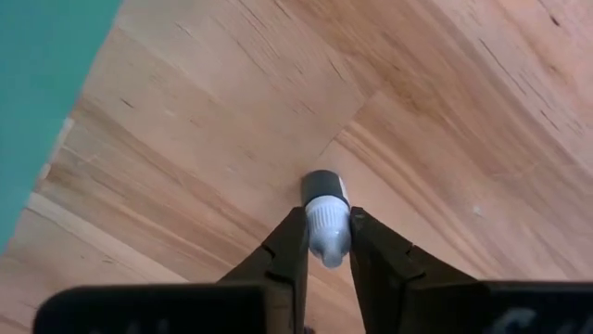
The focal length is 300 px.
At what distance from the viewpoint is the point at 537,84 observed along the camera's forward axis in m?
0.115

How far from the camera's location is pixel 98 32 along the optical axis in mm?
110

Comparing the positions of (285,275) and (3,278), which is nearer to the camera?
(285,275)

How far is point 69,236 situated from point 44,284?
0.039 meters

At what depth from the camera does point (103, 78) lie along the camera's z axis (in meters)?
0.117

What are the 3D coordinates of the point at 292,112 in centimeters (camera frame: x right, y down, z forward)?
(-0.3, -2.2, 12.1)

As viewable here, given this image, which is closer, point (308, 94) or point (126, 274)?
point (308, 94)

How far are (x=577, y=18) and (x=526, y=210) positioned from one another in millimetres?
79

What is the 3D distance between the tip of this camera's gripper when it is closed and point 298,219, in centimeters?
2.0

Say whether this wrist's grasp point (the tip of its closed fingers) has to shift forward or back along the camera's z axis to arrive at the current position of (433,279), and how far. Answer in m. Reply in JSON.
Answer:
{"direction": "back", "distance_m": 0.051}

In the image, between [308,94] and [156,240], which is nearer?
[308,94]

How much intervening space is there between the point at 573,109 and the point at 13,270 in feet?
0.888

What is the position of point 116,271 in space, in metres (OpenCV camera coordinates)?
(-0.095, 0.053, 0.154)

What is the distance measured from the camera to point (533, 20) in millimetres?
107

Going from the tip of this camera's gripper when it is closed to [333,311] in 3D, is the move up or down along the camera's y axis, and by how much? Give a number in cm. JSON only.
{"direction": "down", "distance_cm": 5.9}

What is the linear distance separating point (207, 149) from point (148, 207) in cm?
4.2

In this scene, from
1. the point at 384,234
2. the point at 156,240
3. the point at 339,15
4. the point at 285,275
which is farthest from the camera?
the point at 156,240

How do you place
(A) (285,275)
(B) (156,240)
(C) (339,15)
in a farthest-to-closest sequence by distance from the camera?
(B) (156,240)
(C) (339,15)
(A) (285,275)

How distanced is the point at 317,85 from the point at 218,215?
2.92 inches

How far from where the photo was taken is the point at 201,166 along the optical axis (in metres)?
0.131

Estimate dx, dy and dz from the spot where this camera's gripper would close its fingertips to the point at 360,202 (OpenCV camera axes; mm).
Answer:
(17, -3, 27)

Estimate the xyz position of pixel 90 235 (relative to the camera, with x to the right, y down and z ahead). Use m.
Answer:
(-0.103, 0.033, 0.146)

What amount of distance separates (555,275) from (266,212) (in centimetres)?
14.9

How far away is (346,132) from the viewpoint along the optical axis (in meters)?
0.124

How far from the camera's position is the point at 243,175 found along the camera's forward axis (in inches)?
5.20

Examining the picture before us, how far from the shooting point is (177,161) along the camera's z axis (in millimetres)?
130

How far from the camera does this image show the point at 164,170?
132 mm
